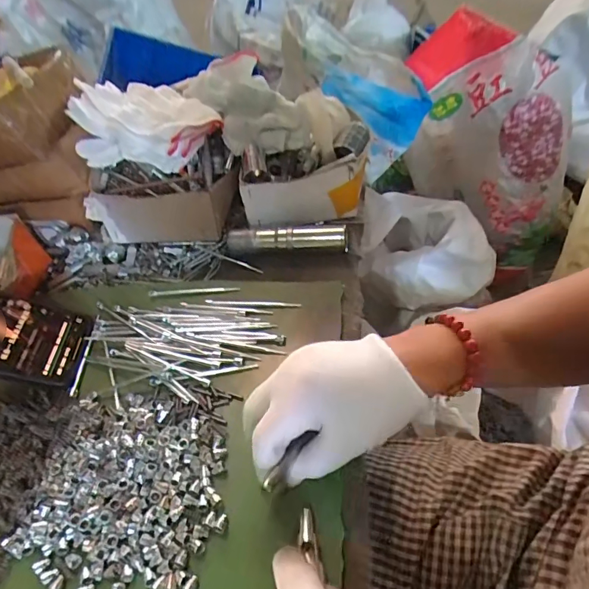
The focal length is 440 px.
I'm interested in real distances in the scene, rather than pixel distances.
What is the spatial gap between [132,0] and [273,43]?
511mm

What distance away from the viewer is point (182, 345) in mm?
383

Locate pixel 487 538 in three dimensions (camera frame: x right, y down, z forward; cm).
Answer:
(16.2, 20.5, 37.3)

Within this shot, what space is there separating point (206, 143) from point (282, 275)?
16.3 cm

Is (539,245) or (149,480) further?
(539,245)

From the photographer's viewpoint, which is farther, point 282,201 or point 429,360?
point 282,201

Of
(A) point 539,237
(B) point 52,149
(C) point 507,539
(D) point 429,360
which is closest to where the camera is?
(D) point 429,360

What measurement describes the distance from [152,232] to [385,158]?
55.4cm

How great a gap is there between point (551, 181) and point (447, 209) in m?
0.284

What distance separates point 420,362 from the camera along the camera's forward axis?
0.281m

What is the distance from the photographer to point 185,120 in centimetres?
43.2

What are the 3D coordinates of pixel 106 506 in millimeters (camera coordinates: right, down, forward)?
(-126, 142, 299)

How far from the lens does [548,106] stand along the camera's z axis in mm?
926

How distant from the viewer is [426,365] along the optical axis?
27.9 centimetres

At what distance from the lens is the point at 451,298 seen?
2.854 ft

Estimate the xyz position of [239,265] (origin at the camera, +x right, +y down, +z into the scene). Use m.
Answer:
(-0.056, -0.030, 0.454)

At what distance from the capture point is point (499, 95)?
3.025ft

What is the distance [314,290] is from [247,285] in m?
0.066

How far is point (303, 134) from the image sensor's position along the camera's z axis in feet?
1.515

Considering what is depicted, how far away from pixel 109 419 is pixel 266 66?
43.78 inches

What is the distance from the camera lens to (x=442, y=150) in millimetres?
1013

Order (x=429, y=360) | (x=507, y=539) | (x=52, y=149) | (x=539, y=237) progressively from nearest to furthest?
(x=429, y=360)
(x=507, y=539)
(x=52, y=149)
(x=539, y=237)

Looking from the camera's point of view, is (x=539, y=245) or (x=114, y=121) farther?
(x=539, y=245)
